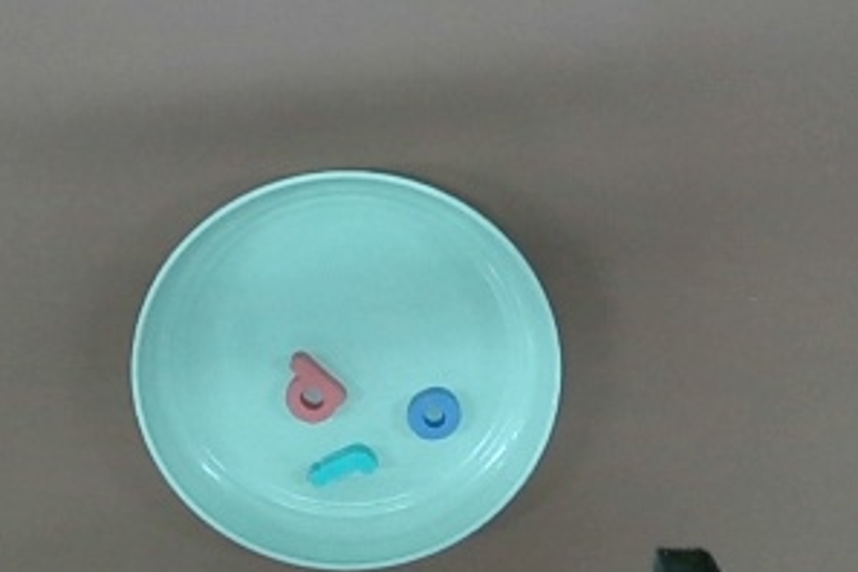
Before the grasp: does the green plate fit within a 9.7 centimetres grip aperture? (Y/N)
N
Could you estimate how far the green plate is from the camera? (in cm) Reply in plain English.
The distance between the lens and the green plate is 53.9 centimetres.
